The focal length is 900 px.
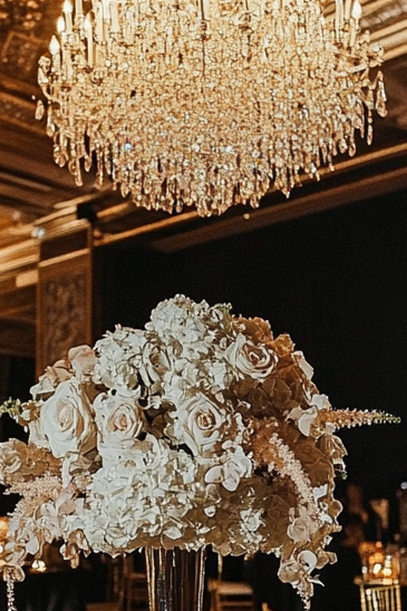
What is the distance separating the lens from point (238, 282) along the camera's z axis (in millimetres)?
10160

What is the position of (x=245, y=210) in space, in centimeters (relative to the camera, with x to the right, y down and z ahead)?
(41, -92, 915)

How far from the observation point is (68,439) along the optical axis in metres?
1.74

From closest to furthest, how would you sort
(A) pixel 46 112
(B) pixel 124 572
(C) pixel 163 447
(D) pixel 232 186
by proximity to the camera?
(C) pixel 163 447 < (D) pixel 232 186 < (A) pixel 46 112 < (B) pixel 124 572

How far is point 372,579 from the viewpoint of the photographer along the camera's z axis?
23.2 feet

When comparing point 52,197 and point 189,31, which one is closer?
point 189,31

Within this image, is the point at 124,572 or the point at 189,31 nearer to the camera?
the point at 189,31

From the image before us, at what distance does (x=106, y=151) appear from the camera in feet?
16.5

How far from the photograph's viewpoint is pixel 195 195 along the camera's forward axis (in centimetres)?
506

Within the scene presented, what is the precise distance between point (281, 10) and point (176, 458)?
3.12m

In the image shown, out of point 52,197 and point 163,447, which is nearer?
point 163,447

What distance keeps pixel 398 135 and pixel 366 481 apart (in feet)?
10.7

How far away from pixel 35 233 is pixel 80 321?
1.26 meters

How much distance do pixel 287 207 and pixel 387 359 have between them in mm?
1765

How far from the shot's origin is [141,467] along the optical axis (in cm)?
167

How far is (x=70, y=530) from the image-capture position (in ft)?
5.92

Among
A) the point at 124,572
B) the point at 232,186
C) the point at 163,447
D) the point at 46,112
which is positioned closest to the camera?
the point at 163,447

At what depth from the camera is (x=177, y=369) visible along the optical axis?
5.65 ft

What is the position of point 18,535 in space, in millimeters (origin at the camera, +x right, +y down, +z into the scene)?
(-390, 485, 1829)

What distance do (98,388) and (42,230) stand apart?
8.56 metres

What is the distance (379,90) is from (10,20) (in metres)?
2.95

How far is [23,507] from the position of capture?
1.83 meters

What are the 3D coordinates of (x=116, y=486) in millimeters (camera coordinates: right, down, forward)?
(-168, 350, 1700)
